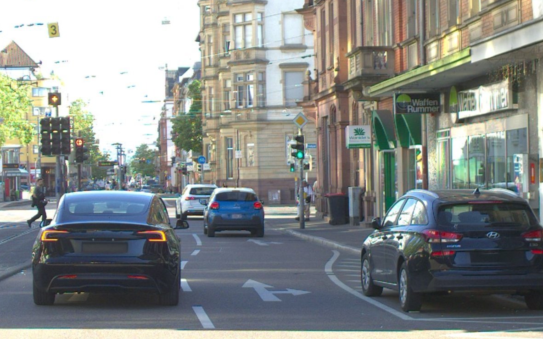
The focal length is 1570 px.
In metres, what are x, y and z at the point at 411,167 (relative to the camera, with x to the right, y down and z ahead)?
(4.03, -0.07, 45.62)

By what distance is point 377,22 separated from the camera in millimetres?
52047

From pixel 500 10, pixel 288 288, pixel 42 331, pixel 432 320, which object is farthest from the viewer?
pixel 500 10

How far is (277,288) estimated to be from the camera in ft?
78.0

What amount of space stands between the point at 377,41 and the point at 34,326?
36.1 m

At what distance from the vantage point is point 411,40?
4519 cm

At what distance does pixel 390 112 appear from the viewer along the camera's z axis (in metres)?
46.3

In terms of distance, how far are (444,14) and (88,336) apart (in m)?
26.2

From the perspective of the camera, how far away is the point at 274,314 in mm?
18806

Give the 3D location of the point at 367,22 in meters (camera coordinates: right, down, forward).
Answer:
(3.32, -5.04, 54.65)

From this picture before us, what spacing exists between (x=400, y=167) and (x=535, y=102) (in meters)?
17.6

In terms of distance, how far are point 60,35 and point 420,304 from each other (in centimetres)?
2338

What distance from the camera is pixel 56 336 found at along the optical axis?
52.1 feet

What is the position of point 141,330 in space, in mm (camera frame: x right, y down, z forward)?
(-1385, 1696, 16654)

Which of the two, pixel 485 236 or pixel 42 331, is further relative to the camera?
pixel 485 236

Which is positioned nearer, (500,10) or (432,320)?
(432,320)

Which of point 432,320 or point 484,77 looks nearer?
point 432,320

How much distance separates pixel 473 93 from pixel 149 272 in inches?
713

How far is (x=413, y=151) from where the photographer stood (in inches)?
1748

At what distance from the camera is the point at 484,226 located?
62.4 ft

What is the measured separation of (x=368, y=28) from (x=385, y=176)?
6.23m

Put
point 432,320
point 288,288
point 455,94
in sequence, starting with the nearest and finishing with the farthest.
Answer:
point 432,320
point 288,288
point 455,94

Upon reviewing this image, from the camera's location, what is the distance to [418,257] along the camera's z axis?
60.6 feet
